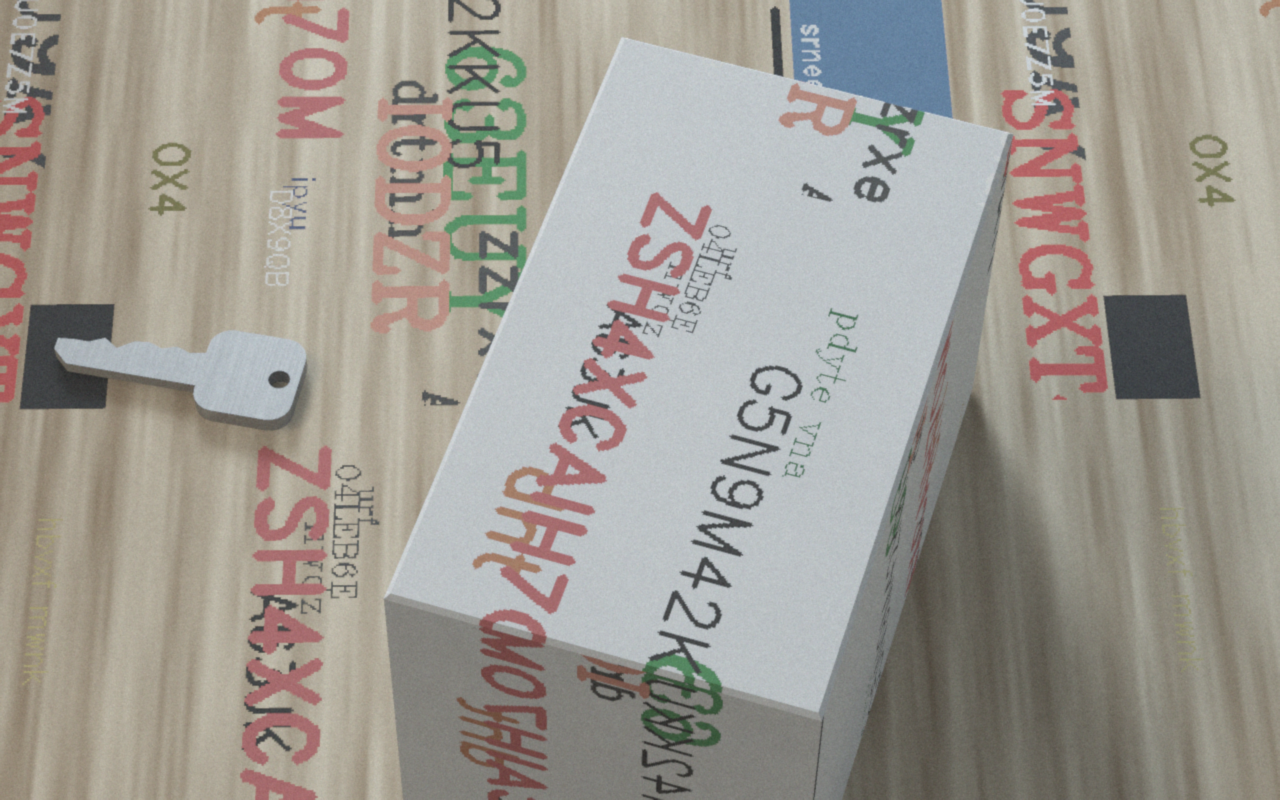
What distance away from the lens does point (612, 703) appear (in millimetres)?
502

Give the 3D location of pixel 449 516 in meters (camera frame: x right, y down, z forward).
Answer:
(-0.029, 0.018, 0.506)

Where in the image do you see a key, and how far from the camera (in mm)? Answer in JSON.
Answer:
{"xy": [210, 375], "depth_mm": 606}

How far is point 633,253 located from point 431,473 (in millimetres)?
81

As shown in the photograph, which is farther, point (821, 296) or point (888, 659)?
point (888, 659)

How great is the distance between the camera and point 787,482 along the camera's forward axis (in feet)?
1.67

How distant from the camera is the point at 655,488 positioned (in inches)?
20.05

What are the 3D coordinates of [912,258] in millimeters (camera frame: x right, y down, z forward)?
(43, -23, 535)

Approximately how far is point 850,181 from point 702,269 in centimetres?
3.0

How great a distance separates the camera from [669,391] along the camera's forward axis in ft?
1.71

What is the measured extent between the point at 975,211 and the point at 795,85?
3.9 centimetres

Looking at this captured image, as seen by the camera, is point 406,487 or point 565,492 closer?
point 565,492

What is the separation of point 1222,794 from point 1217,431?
7.4cm

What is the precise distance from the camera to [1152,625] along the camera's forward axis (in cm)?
58.2

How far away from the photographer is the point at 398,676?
0.52 metres

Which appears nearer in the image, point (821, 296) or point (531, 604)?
point (531, 604)

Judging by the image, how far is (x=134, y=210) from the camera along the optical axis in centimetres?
63.2

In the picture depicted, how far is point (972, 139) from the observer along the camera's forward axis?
550mm
